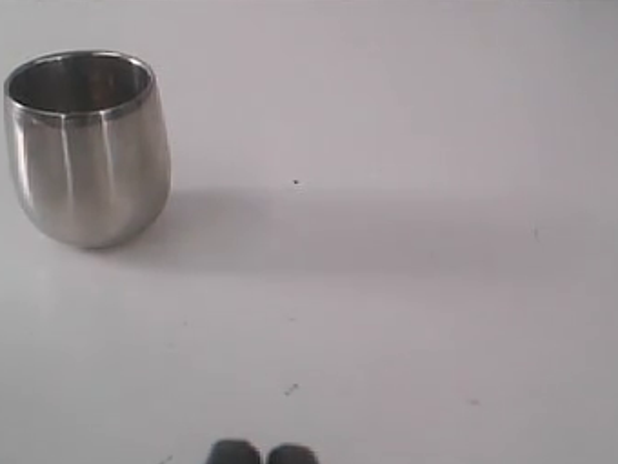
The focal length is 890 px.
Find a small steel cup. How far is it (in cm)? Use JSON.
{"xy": [86, 119], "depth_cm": 38.6}
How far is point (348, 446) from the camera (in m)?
0.333
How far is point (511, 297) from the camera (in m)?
0.403
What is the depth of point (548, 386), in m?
0.357
